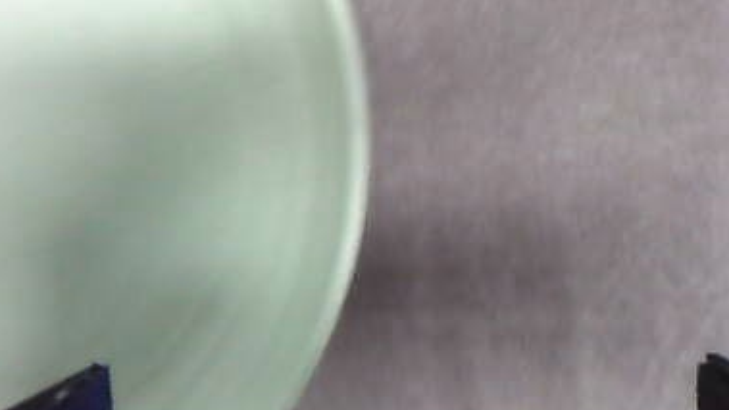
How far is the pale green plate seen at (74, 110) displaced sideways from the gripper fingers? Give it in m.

Left: 0.080 m

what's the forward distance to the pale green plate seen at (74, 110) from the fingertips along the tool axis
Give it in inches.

3.6 in

